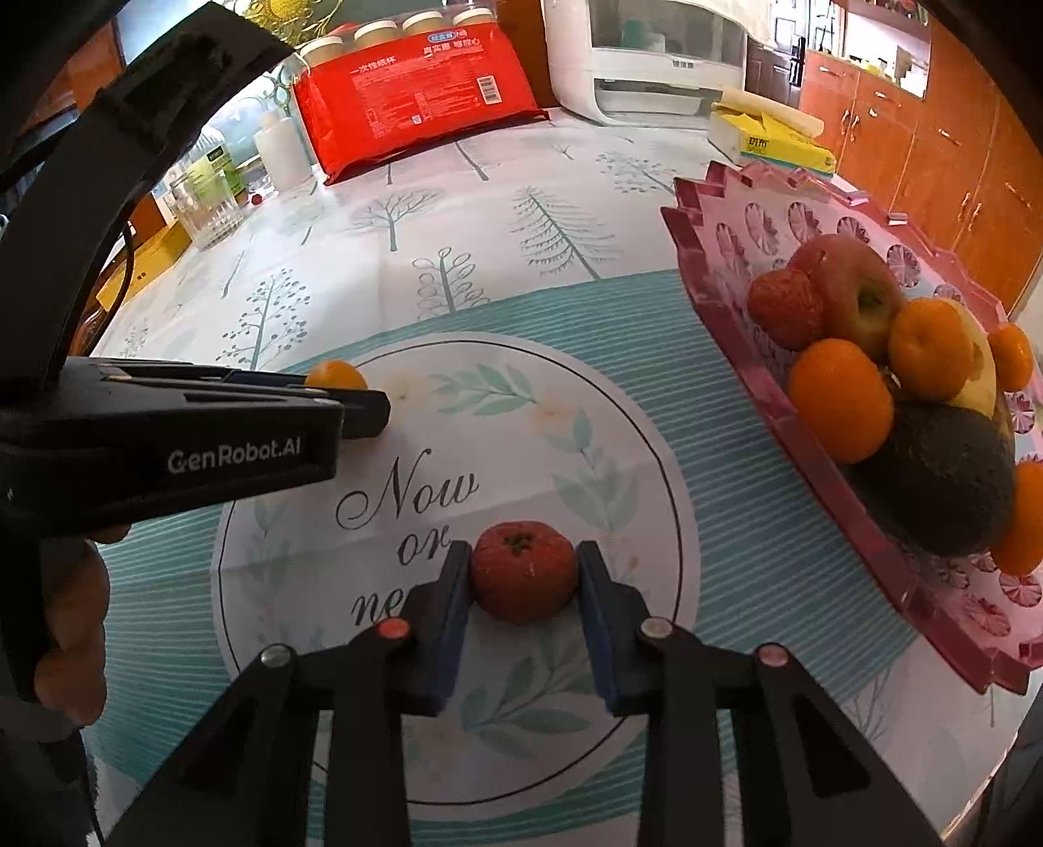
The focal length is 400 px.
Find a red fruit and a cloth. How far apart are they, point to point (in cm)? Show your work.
Red fruit: pixel (525, 573), depth ≈ 10.2 cm
Cloth: pixel (587, 307), depth ≈ 19.1 cm
Gap in the image plane ≈ 10.9 cm
Depth gap = 19.1 − 10.2 = 8.9 cm
Total distance = √(gap in the image plane² + depth gap²) = √(10.9² + 8.9²) = 14.1 cm
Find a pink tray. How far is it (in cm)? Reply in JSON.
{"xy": [731, 215], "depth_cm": 14.3}
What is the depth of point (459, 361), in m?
0.179
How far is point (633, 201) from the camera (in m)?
0.253
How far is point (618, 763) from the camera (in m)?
0.093
